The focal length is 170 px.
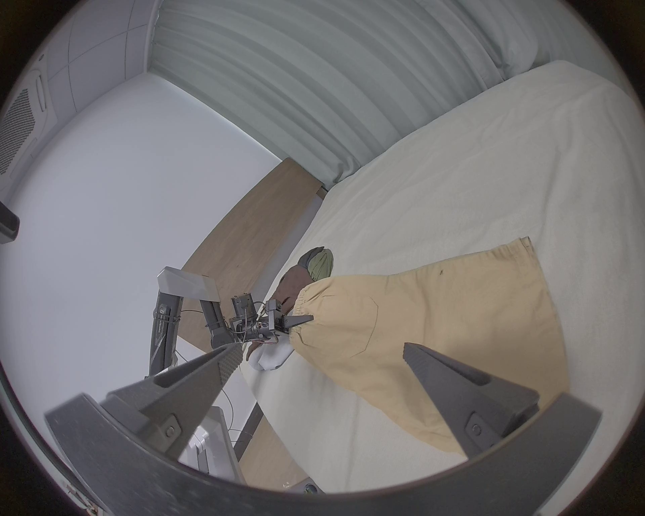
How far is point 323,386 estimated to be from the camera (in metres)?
0.305

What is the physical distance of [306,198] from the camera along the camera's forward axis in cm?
135.9

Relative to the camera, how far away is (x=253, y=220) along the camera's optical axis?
1.088 metres

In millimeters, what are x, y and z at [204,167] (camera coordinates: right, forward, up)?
(-843, 1022, 653)

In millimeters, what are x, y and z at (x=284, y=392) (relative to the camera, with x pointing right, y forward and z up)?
(-96, 371, -339)

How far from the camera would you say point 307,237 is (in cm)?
105.0

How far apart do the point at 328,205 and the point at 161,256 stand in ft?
3.591

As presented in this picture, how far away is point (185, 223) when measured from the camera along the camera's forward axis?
2.952 ft

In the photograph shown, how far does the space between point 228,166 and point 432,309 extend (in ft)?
4.793

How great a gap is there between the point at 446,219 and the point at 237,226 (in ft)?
3.508

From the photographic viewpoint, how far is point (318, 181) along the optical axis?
1446mm

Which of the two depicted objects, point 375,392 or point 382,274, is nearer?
point 375,392

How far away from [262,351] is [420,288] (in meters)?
0.497

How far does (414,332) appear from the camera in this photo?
0.236 metres

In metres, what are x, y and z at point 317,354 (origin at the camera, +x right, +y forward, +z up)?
(-0.008, 0.314, -0.187)

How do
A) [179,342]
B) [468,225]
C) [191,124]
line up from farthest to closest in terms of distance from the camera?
[191,124] > [179,342] > [468,225]

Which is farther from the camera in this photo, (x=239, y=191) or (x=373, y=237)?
(x=239, y=191)

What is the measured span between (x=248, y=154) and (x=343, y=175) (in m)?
0.800

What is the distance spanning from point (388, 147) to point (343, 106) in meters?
0.400

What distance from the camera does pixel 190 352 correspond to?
731mm

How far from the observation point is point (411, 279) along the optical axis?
28.6cm

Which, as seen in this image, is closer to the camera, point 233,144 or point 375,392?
point 375,392

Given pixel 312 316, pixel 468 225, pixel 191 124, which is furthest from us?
pixel 191 124
